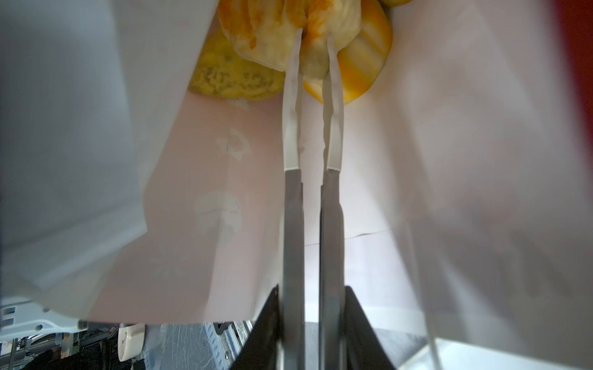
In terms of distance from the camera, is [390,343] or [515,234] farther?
[390,343]

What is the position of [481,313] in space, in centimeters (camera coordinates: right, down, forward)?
(11.4, 8.4, 13.8)

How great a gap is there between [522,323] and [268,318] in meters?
0.157

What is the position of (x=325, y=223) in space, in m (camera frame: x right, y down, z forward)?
(0.007, 0.018, 0.088)

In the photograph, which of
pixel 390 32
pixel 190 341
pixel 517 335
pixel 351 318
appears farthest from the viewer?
pixel 190 341

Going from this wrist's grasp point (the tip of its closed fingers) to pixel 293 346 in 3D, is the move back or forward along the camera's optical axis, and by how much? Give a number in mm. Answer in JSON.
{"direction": "back", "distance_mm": 18}

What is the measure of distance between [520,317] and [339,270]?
0.133 m

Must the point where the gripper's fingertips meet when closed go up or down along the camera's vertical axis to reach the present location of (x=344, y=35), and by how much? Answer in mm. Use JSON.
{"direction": "up", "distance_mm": 138}

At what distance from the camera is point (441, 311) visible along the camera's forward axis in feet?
0.506

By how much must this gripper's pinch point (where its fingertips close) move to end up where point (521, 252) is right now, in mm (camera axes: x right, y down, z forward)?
(133, -7, 35)

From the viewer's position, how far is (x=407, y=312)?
171 millimetres

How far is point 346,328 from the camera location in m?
0.076

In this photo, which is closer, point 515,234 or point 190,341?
point 515,234

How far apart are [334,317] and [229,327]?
0.338 metres

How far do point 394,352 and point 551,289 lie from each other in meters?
0.117

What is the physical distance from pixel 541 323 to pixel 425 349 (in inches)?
2.92

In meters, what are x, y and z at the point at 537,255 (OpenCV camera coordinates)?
(0.137, 0.043, 0.125)

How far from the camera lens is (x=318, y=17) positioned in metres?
0.123

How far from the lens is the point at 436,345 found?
153 mm

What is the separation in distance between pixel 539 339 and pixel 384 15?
22.7 centimetres

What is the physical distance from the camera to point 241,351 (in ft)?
0.204

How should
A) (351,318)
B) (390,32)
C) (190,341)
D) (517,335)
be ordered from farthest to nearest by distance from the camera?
1. (190,341)
2. (390,32)
3. (517,335)
4. (351,318)

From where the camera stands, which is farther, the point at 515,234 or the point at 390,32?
the point at 390,32

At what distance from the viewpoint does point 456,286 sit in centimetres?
15.0

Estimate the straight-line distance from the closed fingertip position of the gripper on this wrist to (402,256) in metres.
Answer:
0.114

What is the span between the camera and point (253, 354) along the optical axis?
0.061 m

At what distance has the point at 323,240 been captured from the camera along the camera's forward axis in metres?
0.086
